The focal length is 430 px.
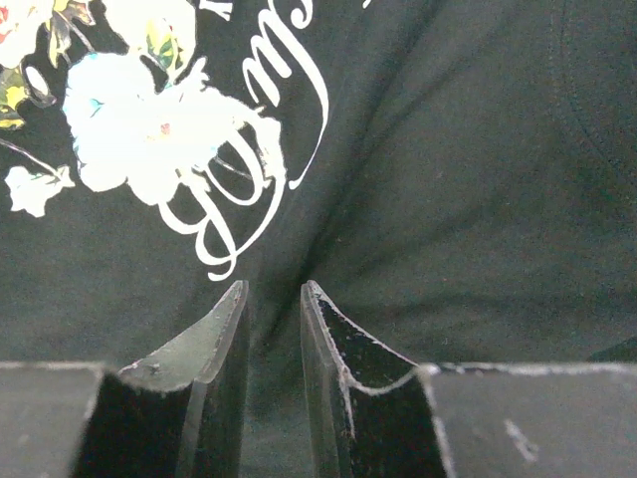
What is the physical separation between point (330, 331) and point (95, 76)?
12.8 cm

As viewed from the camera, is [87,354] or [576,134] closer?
[576,134]

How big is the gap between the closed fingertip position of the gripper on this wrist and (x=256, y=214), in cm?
3.0

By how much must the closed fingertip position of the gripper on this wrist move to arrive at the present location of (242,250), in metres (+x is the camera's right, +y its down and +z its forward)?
(-0.014, -0.013, 0.013)

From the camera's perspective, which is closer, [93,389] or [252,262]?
[93,389]

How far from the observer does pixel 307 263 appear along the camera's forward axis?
15.4 cm

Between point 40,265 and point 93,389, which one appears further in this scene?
point 40,265

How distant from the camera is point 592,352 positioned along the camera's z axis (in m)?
0.157

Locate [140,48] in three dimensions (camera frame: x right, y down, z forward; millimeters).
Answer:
(-64, -69, 149)

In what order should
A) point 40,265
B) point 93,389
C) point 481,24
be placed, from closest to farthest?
point 93,389
point 481,24
point 40,265

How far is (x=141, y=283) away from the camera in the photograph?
163 millimetres

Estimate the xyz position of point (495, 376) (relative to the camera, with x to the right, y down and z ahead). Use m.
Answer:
(0.014, 0.011, 0.035)

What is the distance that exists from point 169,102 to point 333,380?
0.125 meters

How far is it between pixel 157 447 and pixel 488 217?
0.432ft

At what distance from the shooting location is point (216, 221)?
0.525ft

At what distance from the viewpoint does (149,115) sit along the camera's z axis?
0.502 feet

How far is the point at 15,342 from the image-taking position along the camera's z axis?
0.544 feet

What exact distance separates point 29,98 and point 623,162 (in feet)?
0.676

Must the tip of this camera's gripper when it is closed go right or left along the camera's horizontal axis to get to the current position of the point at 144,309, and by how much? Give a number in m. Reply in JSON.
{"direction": "left", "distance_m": 0.053}

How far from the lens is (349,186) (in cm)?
14.9

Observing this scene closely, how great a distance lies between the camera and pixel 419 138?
145 mm

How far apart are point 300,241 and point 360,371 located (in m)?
0.082

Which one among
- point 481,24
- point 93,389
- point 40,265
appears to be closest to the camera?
point 93,389

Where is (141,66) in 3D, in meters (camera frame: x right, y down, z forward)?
(-0.064, -0.062, 0.150)

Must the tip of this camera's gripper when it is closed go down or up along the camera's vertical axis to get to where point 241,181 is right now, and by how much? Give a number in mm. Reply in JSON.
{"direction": "up", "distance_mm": 38}

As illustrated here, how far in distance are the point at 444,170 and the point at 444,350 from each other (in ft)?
0.210

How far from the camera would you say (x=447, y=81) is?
141 millimetres
